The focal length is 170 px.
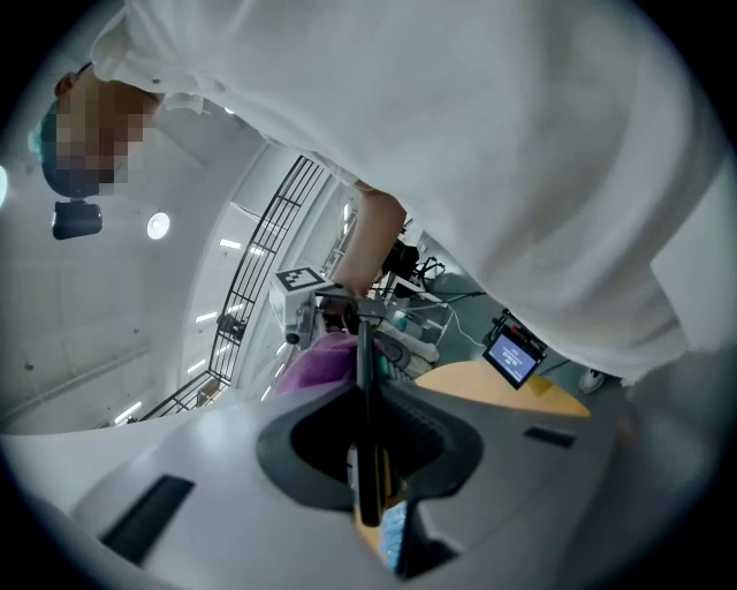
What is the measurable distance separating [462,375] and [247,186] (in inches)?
224.05

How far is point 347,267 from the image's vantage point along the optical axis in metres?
0.328

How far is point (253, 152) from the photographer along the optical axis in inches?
133.80

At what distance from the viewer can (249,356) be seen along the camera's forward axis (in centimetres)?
381.0

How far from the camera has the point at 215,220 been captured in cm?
350.0

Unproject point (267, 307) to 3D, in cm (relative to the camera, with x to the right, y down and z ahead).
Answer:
(-232.5, 29.4, 376.5)

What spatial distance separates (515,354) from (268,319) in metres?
4.417

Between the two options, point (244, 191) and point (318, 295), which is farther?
point (244, 191)

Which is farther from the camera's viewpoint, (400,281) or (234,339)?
(234,339)

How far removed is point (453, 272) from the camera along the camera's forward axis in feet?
7.668

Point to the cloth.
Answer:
(317, 362)

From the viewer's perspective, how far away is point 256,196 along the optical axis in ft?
12.398

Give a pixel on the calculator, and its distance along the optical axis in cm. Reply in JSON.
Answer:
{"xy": [511, 356], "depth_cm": 28.8}

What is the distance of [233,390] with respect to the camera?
3.700 metres

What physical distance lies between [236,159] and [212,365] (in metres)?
5.721

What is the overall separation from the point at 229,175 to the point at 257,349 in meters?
4.478

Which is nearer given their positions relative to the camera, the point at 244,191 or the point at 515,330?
the point at 515,330

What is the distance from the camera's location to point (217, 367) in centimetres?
386.5

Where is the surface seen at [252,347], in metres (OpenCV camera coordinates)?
(-2.850, 1.327, 3.807)
